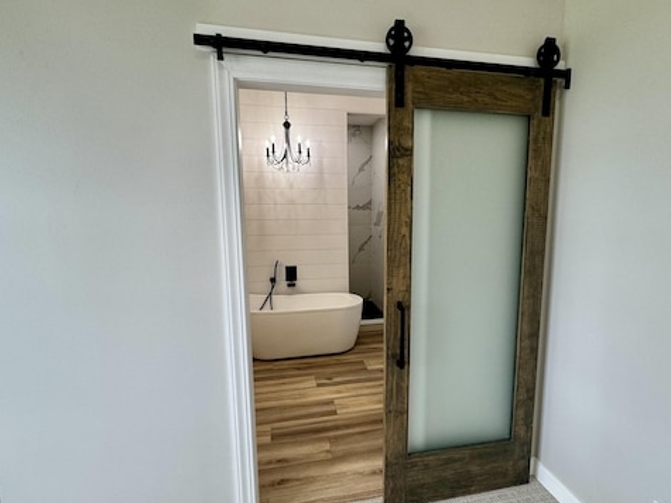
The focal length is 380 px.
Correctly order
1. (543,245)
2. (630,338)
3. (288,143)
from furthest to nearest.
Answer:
(288,143), (543,245), (630,338)

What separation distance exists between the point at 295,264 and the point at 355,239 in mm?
1207

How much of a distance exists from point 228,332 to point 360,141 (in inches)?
164

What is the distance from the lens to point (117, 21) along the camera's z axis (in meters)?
1.54

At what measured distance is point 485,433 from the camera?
6.77ft

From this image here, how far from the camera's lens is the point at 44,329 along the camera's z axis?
164 cm

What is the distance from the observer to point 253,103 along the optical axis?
4.35m

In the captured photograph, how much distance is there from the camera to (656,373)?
1.41m

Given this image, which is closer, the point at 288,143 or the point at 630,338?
the point at 630,338

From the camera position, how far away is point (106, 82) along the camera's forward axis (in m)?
1.56

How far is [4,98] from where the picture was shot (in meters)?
1.52

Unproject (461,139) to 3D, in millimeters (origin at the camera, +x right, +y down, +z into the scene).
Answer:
(616, -542, 1831)

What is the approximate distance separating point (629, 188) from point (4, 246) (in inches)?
98.3

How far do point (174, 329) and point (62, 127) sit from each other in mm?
894

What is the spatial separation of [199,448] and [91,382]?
550 millimetres

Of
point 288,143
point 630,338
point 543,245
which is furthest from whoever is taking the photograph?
point 288,143

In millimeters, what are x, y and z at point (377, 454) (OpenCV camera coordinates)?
(280, 1292, 2406)

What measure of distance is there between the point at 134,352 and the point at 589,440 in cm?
213

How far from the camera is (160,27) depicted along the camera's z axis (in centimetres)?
157

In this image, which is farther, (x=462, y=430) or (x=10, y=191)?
(x=462, y=430)

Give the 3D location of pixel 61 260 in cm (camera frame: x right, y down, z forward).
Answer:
(-108, 4, 162)

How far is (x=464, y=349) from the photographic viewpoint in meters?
1.98

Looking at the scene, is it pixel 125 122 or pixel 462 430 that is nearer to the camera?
pixel 125 122
